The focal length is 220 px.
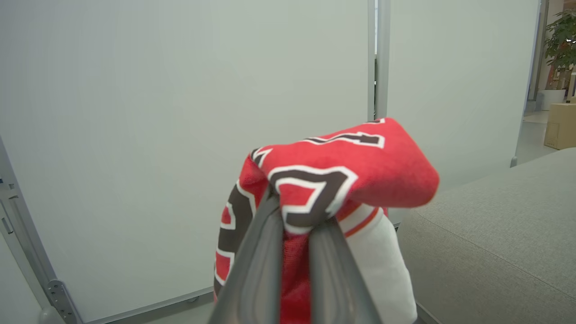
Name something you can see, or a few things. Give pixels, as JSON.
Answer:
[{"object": "jersey", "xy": [342, 171]}]

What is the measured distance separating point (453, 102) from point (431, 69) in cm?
19.5

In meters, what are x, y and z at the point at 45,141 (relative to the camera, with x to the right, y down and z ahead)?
(-0.531, -0.027, 0.450)

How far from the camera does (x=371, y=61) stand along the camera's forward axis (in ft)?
2.332

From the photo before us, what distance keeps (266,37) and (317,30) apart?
154 millimetres

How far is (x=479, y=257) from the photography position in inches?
16.17

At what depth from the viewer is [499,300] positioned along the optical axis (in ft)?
1.192

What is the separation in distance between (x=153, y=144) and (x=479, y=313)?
0.782 m

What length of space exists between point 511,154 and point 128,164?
172.3 centimetres

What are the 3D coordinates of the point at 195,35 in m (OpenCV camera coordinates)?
(-0.221, -0.279, 0.512)

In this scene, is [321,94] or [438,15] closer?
[321,94]

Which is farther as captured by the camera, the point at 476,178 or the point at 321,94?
the point at 476,178

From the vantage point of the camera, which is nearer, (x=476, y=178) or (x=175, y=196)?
(x=175, y=196)

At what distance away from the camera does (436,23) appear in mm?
766

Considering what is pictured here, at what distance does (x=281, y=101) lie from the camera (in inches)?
24.79

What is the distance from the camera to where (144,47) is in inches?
18.90

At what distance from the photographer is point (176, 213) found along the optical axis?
0.591 m

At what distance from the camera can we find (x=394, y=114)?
2.604 feet
